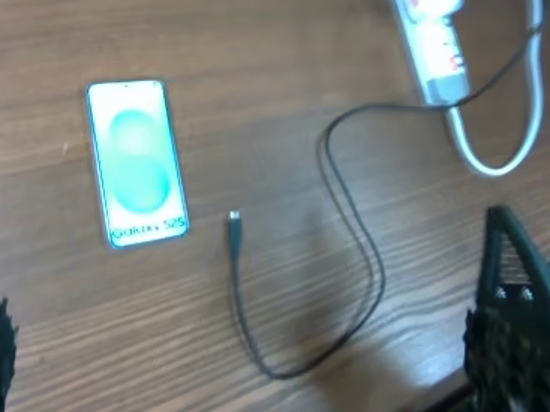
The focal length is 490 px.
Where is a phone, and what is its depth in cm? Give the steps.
Location: (126, 105)
Opposite edges: (124, 81), (149, 241)
Size in the image = sqrt((149 - 124)**2 + (241 - 81)**2) = 162 px
Actual size ~ 14.5 cm
Distance = focal length * actual size / size in the image = 490 * 14.5 / 162 = 43.9 cm
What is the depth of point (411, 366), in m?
0.520
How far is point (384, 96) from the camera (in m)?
0.571
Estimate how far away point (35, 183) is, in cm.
40.1
